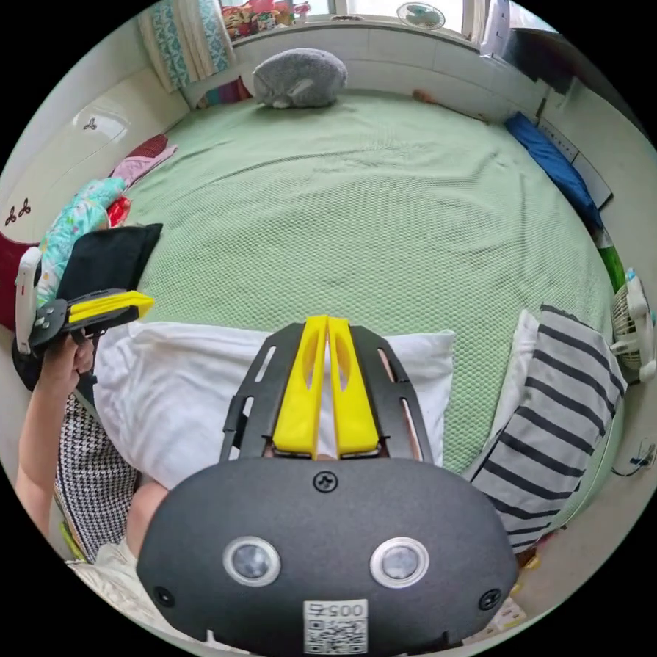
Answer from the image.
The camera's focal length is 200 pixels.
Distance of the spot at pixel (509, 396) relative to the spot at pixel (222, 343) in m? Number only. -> 0.417
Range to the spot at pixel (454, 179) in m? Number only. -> 0.350
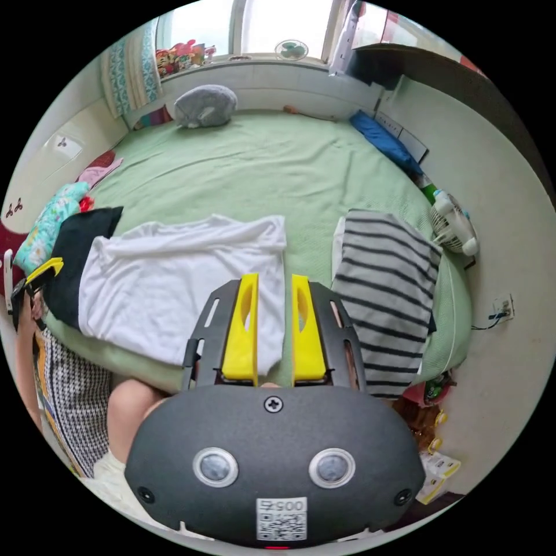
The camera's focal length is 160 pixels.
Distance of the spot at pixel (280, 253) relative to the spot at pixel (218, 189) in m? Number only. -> 0.314
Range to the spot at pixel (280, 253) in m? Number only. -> 0.366
